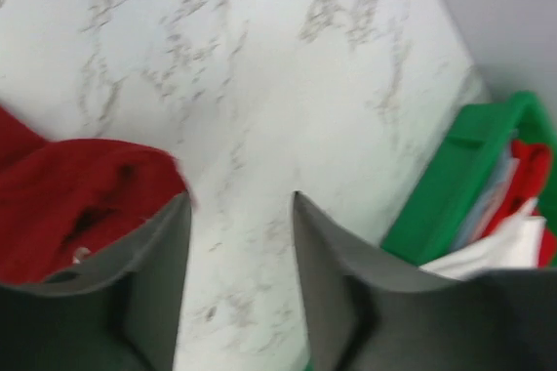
Prompt: is the red cloth at (23, 198) right of your jaws? Answer yes or no.
Response: no

Prompt: Hey, is the marble at (283, 52) at most 10 cm away from the gripper's fingertips if you measure in a straight line? Answer yes or no.
Response: no

Prompt: To get the marble at (283, 52) onto the red cloth at (23, 198), is the required image direction down or up?
Response: down

